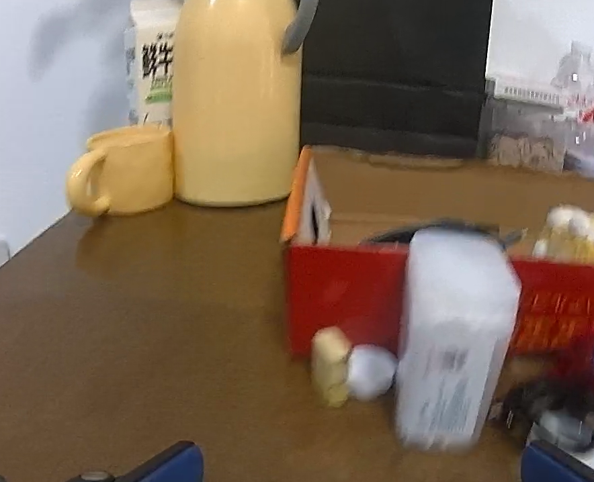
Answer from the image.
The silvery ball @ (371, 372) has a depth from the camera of 249 millimetres.
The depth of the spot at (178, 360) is 279 millimetres.
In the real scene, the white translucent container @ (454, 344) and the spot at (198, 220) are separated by 349 millimetres, point to point.
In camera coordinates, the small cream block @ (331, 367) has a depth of 231 millimetres.
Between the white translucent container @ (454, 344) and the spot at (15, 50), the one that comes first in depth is the white translucent container @ (454, 344).
